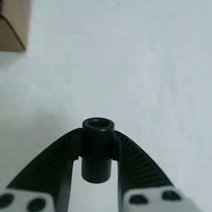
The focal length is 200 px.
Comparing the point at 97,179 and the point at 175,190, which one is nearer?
the point at 175,190

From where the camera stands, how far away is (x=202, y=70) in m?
0.226

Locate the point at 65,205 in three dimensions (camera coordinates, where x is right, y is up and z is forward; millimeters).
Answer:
(-18, -44, 88)

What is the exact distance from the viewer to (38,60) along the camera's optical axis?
0.222m

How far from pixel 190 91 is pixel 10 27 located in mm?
199

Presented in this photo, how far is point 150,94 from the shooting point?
21.7 centimetres

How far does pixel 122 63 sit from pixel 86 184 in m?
0.134

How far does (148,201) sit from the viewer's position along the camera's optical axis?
75 millimetres

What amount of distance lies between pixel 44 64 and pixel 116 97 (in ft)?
0.290

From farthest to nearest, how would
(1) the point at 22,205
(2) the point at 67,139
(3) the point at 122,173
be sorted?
(2) the point at 67,139, (3) the point at 122,173, (1) the point at 22,205

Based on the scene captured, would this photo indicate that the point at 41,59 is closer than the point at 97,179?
No

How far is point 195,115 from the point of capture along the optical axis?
212 mm

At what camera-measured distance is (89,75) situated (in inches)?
8.66

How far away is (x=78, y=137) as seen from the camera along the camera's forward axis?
12.1 cm

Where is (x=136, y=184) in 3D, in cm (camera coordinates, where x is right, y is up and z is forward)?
(1.3, -3.4, 8.5)

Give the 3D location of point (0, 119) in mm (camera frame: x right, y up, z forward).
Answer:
(-108, -13, 203)

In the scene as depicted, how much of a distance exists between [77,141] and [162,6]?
21.0cm

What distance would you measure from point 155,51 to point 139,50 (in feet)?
0.064

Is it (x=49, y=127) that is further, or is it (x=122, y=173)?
(x=49, y=127)

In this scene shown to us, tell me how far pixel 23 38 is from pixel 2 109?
83mm

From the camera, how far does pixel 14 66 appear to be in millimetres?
219

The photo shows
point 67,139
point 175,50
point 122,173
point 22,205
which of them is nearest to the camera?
point 22,205

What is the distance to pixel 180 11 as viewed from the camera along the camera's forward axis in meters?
0.245
